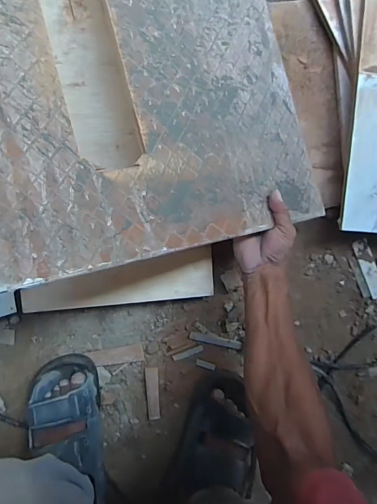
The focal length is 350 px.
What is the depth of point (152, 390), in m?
0.59
